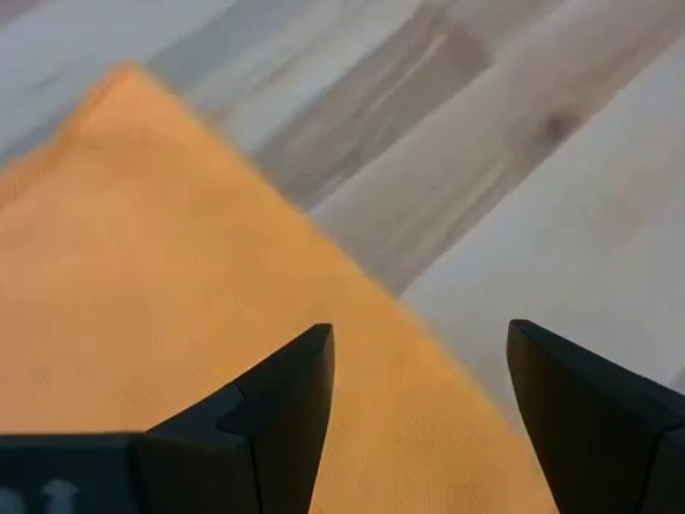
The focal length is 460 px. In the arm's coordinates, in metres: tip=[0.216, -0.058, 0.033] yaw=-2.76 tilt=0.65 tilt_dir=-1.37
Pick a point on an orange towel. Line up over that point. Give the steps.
Orange towel: pixel (122, 270)
Spot straight below the gripper: (387, 357)
Gap right in the image ≈ -0.088 m
Gap up in the image ≈ 0.028 m
Image right, in the arm's axes = (cos(yaw), sin(yaw)) = (cos(-2.76), sin(-2.76)) = (-0.928, -0.372)
Image up, in the arm's axes = (-sin(yaw), cos(yaw)) = (0.372, -0.928)
Move = gap right · image right + gap up · image up = -0.088 · (-0.928, -0.372) + 0.028 · (0.372, -0.928) = (0.092, 0.007) m
New position = tip + move = (0.216, -0.058) + (0.092, 0.007) = (0.308, -0.051) m
Distance to move = √(0.092² + 0.007²) = 0.092 m
Lined up already (within 0.02 m)? 0.092 ≥ 0.02, so no
